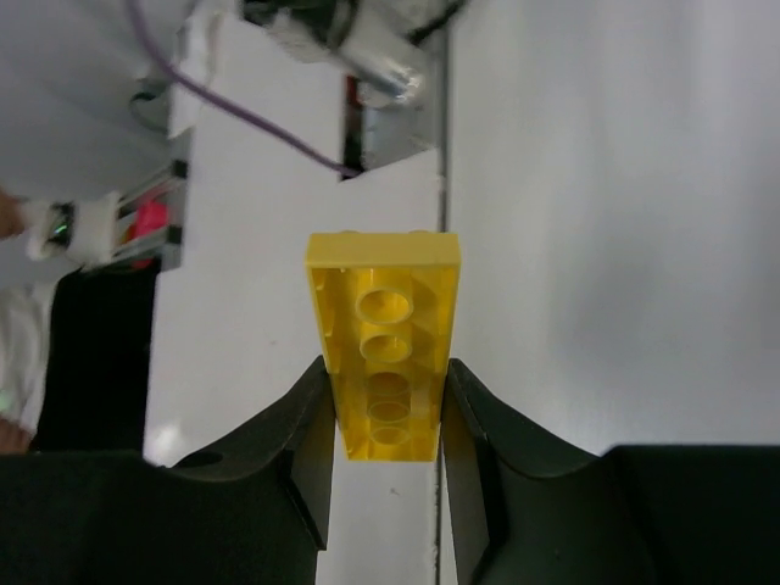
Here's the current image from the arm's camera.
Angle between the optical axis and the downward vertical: 44°
